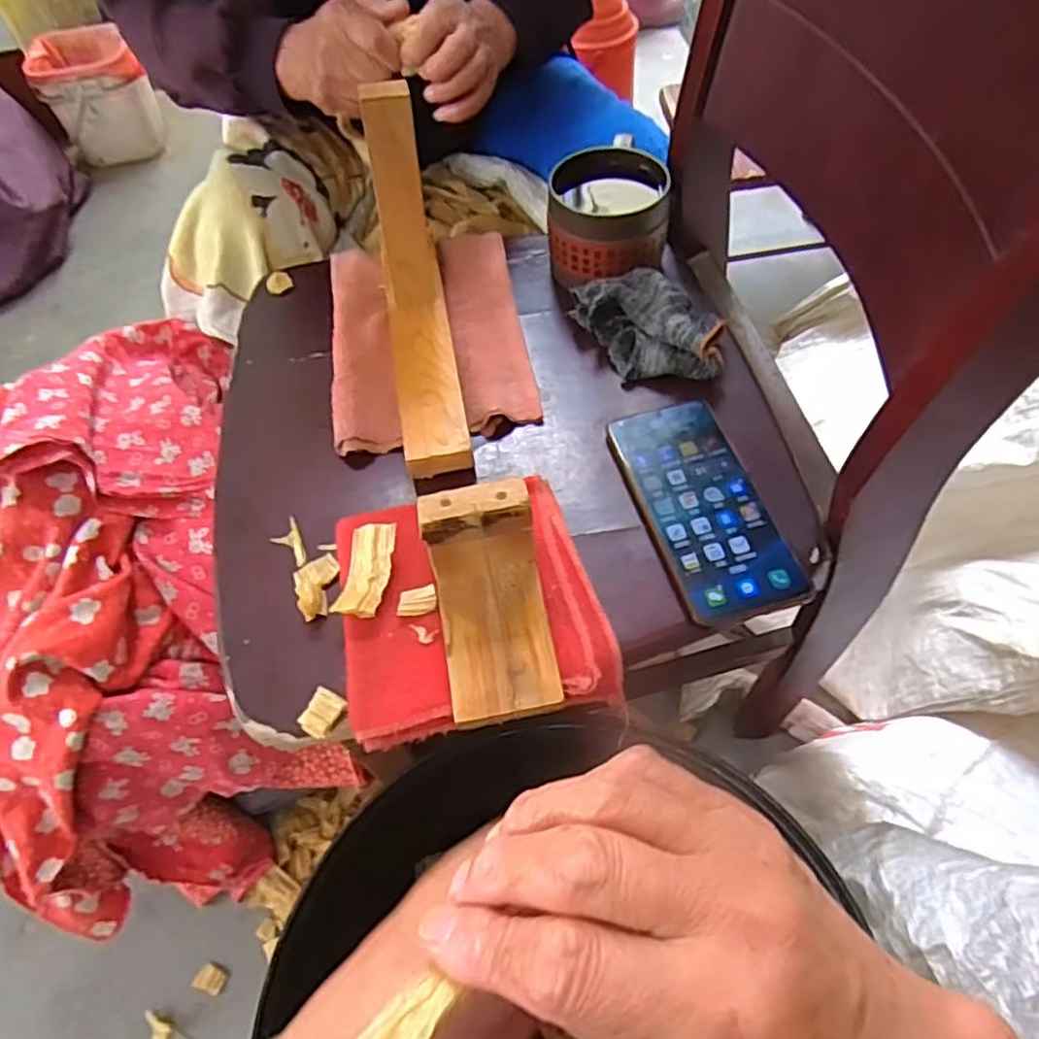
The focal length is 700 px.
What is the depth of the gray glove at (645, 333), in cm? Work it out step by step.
Edge pixels: (574, 321), (721, 321)
Real size across the line of sight ≈ 11.1 cm
Size in the image = 721 − 574 = 147 px
Depth = focal length × real size / size in the image = 700 × 11.1 / 147 = 52.9 cm
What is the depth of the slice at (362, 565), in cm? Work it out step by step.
Edge pixels: (381, 523), (354, 616)
Real size across the line of sight ≈ 5.9 cm
Size in the image = √((381 − 354)² + (616 − 523)²) = 97 px
Depth = focal length × real size / size in the image = 700 × 5.9 / 97 = 42.6 cm
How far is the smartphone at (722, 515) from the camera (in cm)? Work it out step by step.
Edge pixels: (655, 409), (757, 616)
Real size across the line of sight ≈ 15.1 cm
Size in the image = √((757 − 655)² + (616 − 409)²) = 231 px
Depth = focal length × real size / size in the image = 700 × 15.1 / 231 = 45.8 cm
